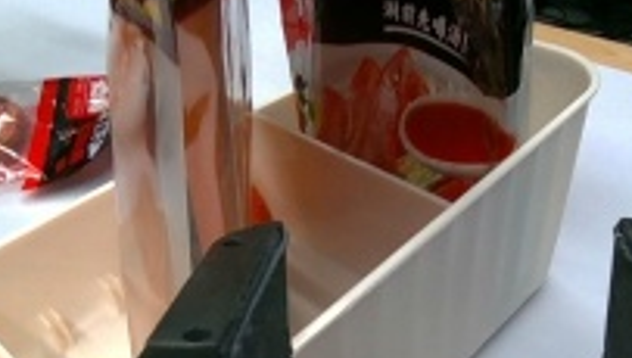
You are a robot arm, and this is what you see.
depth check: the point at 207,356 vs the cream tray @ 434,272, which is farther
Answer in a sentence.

Depth comparison of the point at 207,356 and the cream tray @ 434,272: the farther is the cream tray @ 434,272.

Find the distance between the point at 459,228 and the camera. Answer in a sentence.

The distance between the camera and the point at 459,228 comes out to 17.6 centimeters.

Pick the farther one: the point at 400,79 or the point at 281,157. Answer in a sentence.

Of the point at 400,79 and the point at 281,157, the one with the larger depth is the point at 281,157.

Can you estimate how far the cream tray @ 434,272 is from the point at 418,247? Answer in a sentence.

The Euclidean distance from the point at 418,247 to the cream tray @ 434,272 measures 1.7 centimeters.

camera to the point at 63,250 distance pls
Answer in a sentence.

The image puts the point at 63,250 at a depth of 25.9 centimeters.

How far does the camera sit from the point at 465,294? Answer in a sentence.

In this image, the depth of the point at 465,294 is roughly 20.1 centimeters.

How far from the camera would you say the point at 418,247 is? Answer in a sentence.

Looking through the camera, the point at 418,247 is about 16.3 centimeters away.

